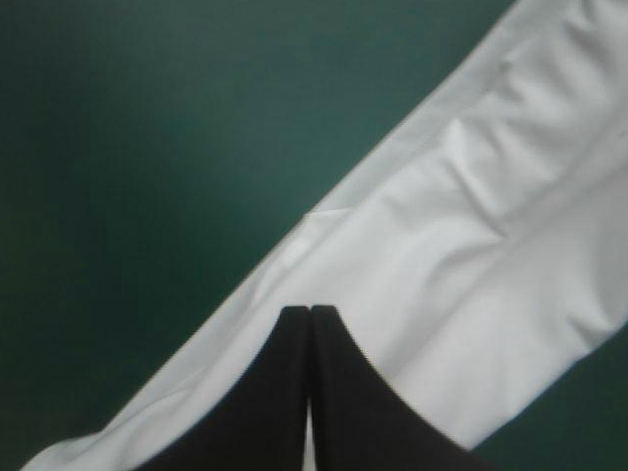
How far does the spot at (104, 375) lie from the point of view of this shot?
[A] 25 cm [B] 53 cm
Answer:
[A] 25 cm
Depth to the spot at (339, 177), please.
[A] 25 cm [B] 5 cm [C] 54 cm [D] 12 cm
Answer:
[A] 25 cm
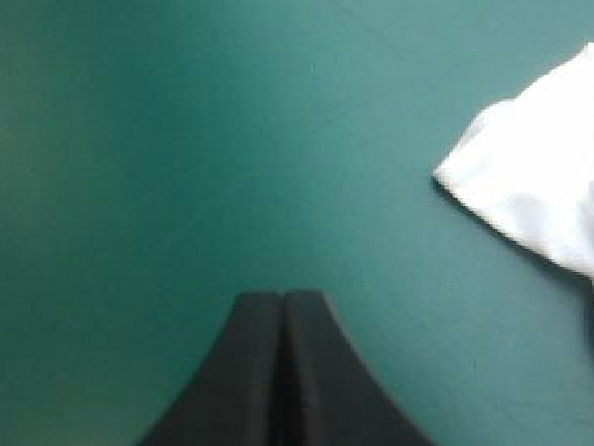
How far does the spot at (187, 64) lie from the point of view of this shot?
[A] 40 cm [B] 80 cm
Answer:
[A] 40 cm
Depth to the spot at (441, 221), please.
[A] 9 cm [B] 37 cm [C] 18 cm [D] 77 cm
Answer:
[B] 37 cm
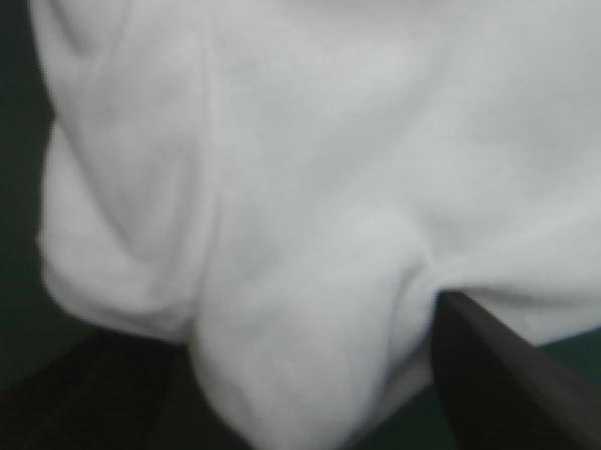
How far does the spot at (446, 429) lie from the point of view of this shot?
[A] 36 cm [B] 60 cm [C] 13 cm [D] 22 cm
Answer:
[C] 13 cm
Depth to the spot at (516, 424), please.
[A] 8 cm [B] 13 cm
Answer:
[A] 8 cm
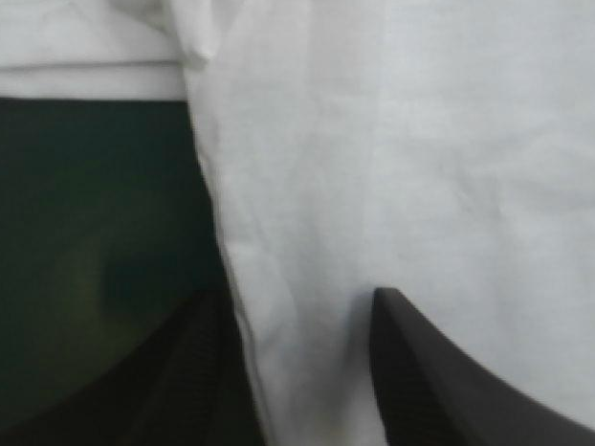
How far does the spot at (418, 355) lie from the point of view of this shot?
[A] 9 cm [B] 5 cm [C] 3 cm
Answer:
[A] 9 cm
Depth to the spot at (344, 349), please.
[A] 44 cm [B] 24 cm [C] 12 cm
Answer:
[C] 12 cm
